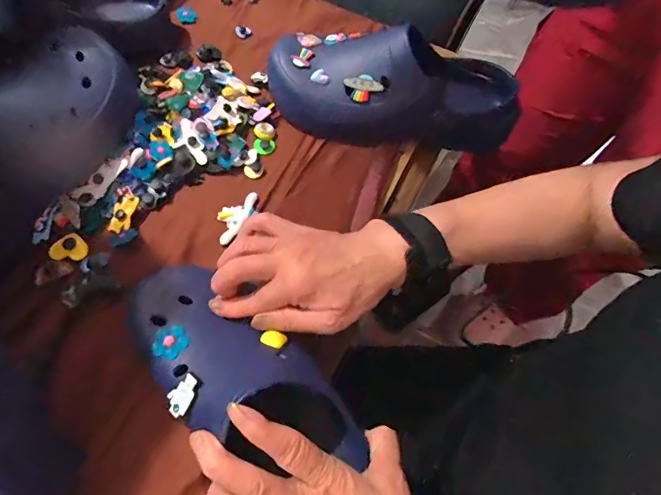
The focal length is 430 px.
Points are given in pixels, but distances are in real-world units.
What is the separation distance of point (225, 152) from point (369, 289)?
232 mm

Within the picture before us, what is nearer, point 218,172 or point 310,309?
point 310,309

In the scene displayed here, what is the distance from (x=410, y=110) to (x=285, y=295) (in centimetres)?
26.9

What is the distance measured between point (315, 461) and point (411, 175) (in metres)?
0.314

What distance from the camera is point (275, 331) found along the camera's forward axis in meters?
0.335

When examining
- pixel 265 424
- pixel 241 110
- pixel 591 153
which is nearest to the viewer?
pixel 265 424

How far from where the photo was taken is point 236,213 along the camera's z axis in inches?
16.86

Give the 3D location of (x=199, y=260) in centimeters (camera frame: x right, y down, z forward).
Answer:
(-12.6, 1.2, 41.2)

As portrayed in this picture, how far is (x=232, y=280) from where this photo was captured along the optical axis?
325 mm

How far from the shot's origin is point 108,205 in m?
0.416

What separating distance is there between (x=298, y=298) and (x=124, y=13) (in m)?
0.436

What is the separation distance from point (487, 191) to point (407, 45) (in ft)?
0.595

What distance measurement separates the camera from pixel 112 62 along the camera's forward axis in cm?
43.1

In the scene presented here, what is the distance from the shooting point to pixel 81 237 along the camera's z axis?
399 millimetres

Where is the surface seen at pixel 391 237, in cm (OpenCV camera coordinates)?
(4.7, -0.8, 33.9)

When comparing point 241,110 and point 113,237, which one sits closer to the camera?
point 113,237

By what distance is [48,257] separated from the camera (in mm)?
386

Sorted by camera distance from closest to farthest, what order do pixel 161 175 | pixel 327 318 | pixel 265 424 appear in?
pixel 265 424 → pixel 327 318 → pixel 161 175

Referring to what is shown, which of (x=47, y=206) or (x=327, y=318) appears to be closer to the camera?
(x=327, y=318)

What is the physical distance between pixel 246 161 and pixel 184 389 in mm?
253

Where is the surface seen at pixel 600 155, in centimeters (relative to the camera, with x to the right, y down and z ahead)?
(38.2, -13.2, 61.9)

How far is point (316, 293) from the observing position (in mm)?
313

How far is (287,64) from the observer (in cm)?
46.7
